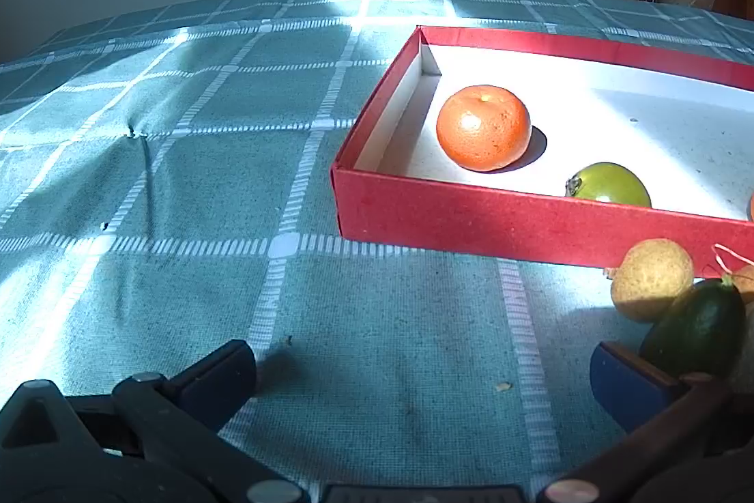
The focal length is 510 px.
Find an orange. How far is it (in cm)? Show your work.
Position in the image: (484, 129)
Edge pixels: (436, 127), (530, 127)
Apparent size = 530 − 436 = 94 px
True size ≈ 4.3 cm
Distance from the camera = focal length × true size / apparent size = 510 × 4.3 / 94 = 23.3 cm
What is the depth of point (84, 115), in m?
0.31
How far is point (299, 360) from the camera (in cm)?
15.7
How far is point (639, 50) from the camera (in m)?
0.31
